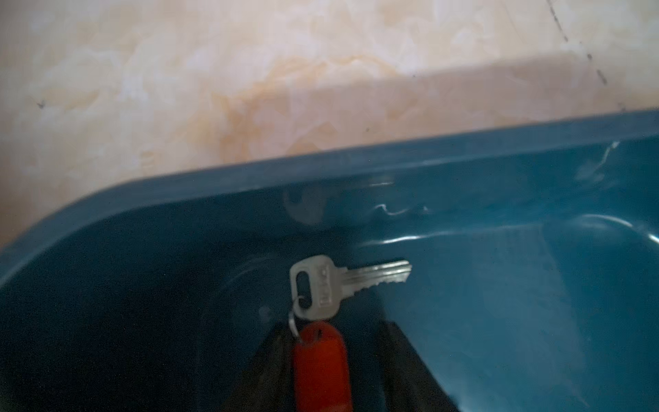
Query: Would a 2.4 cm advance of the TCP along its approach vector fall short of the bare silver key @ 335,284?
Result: no
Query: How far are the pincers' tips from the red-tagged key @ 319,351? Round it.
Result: 1 cm
